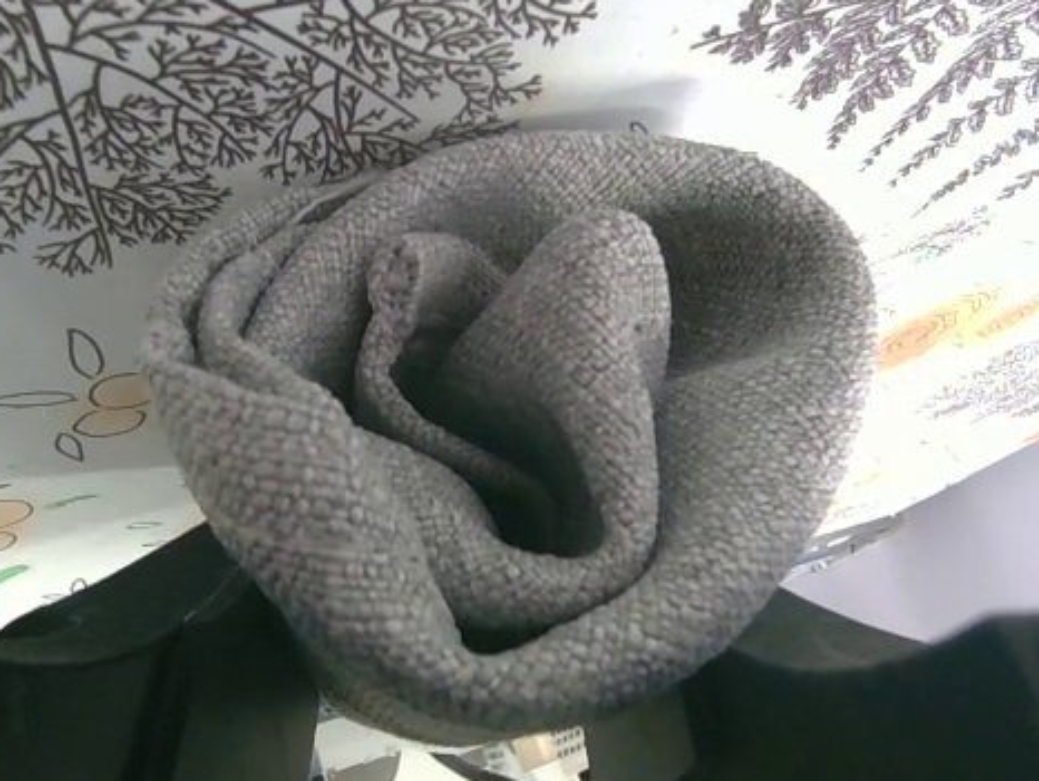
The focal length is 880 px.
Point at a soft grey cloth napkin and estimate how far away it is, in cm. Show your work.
Position in the image: (511, 402)
Endpoints: (210, 523), (869, 332)
Apparent size = √((869 − 210)² + (523 − 332)²) = 686 px
True size ≈ 6.2 cm
Distance from the camera = focal length × true size ÷ apparent size = 880 × 6.2 ÷ 686 = 8.0 cm
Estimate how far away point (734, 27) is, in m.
0.09
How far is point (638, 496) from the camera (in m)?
0.08
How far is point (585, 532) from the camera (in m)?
0.08
